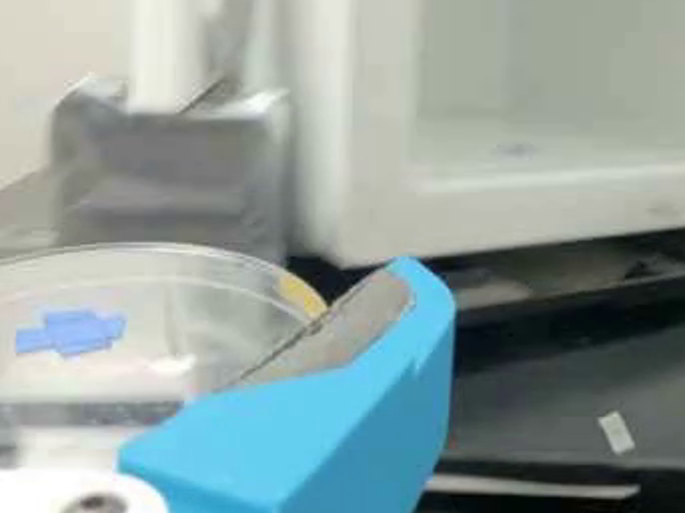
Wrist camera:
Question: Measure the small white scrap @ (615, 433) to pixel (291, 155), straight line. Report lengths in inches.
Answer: about 7.5 inches

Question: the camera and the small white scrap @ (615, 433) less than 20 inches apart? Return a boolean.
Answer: true

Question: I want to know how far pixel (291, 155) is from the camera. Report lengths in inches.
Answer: about 16.2 inches

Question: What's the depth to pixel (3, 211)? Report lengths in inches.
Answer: about 25.6 inches

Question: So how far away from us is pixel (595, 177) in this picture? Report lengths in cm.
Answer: about 44.7 centimetres

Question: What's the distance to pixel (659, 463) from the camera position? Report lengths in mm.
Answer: about 307 millimetres

